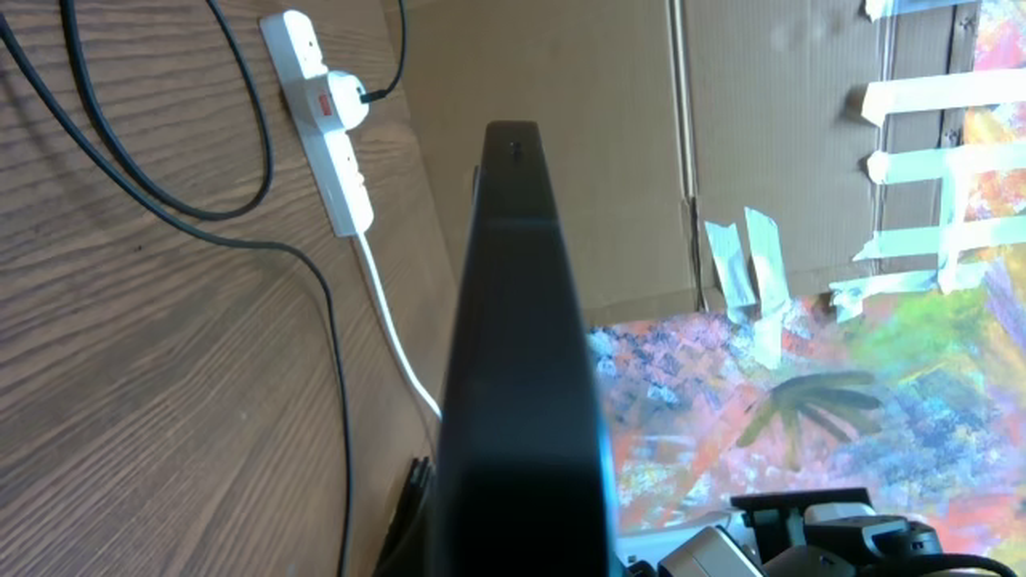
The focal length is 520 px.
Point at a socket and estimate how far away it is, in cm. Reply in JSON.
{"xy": [323, 90], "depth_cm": 45.1}
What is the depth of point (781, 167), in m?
0.866
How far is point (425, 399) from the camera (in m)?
0.677
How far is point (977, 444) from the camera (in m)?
1.075
